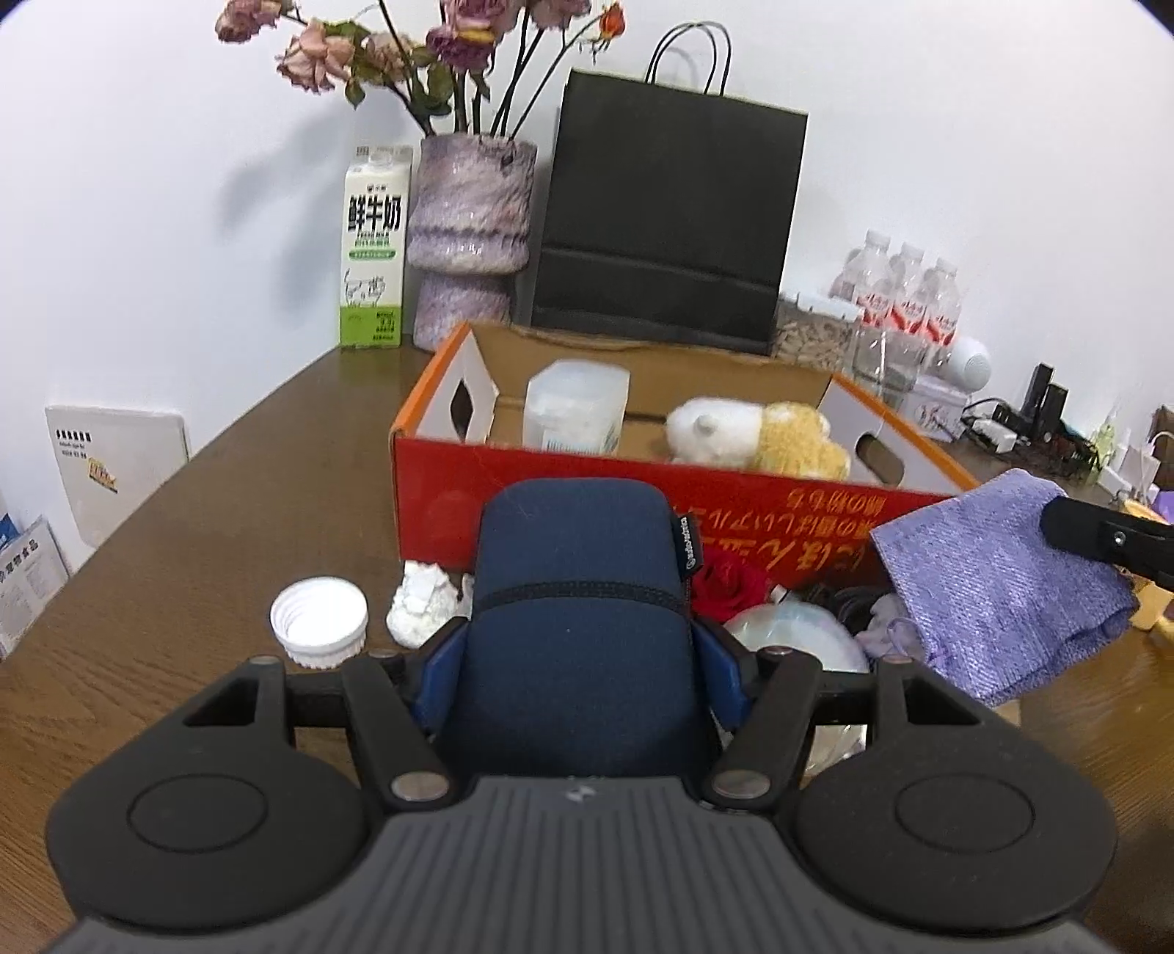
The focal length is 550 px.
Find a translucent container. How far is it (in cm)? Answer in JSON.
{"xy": [577, 402], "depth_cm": 26.7}
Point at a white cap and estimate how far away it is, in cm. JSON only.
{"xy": [320, 614], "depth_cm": 20.1}
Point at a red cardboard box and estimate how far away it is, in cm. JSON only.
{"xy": [792, 531], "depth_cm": 25.7}
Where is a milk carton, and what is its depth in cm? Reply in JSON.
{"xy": [381, 170], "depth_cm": 48.9}
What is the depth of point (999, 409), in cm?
67.6
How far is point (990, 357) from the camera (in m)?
0.610
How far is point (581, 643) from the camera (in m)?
0.127
